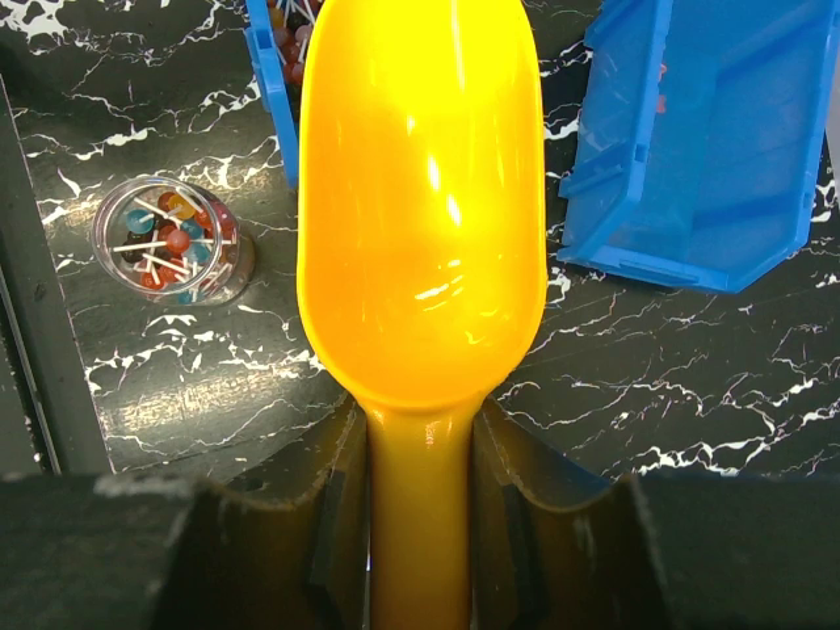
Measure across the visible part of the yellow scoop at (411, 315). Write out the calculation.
Actual span ≈ 5.4 cm
Edges: (302, 315), (540, 315)
Span in the image = 540 − 302 = 238 px
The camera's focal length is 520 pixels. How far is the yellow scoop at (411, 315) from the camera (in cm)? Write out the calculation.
Depth = focal length × actual span ÷ span in the image = 520 × 5.4 ÷ 238 = 11.8 cm
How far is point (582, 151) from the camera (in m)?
0.437
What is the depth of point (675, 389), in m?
0.479
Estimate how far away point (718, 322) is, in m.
0.488
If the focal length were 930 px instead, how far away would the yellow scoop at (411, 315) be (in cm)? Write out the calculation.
Depth = focal length × actual span ÷ span in the image = 930 × 5.4 ÷ 238 = 21.1 cm
